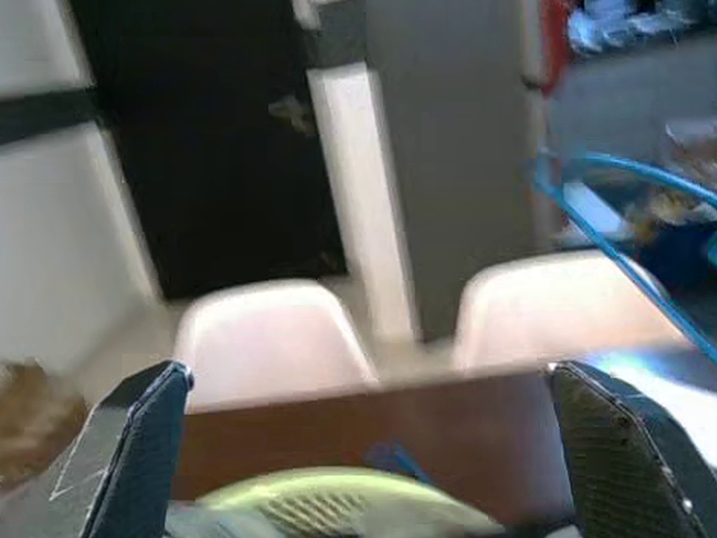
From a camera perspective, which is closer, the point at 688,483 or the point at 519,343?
the point at 688,483

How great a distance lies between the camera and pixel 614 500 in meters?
0.089

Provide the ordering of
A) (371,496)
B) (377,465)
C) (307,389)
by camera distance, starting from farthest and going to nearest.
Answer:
(307,389), (377,465), (371,496)

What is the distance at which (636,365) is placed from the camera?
80.3 centimetres

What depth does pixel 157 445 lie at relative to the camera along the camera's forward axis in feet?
0.292

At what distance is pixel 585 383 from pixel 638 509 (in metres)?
0.024

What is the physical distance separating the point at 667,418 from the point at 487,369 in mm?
823

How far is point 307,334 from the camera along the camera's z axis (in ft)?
3.082

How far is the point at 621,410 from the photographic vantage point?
8.9 cm

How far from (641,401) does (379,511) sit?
369 mm

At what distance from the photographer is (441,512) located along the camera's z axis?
41.6 centimetres

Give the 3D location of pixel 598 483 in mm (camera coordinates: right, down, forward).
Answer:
(36, 33, 94)

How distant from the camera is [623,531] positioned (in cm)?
8.5

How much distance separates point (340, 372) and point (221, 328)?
0.201 meters

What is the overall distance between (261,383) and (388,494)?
521 millimetres

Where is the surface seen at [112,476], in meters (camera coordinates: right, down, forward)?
(-0.030, 0.026, 0.073)

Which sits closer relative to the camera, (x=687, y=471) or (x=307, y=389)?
(x=687, y=471)

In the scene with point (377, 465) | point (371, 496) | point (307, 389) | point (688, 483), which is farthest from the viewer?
point (307, 389)

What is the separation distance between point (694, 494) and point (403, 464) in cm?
61.4

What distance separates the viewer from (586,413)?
9.7 centimetres

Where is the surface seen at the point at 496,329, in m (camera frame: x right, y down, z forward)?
(0.201, 0.091, 0.920)

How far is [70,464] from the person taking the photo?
0.075 meters
